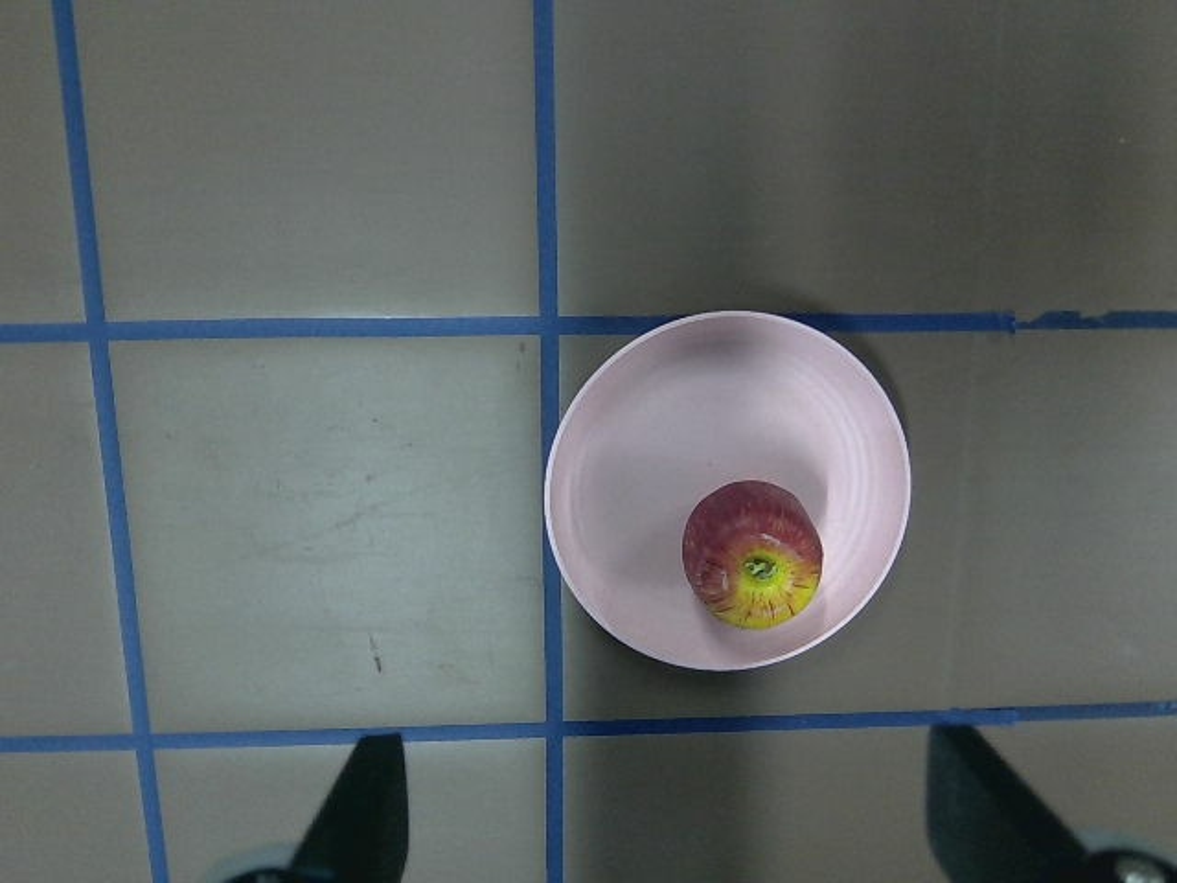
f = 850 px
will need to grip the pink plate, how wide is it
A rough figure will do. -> Approx. 200 mm.
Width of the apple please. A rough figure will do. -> Approx. 68 mm.
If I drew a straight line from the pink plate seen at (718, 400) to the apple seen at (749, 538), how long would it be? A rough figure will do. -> Approx. 90 mm.
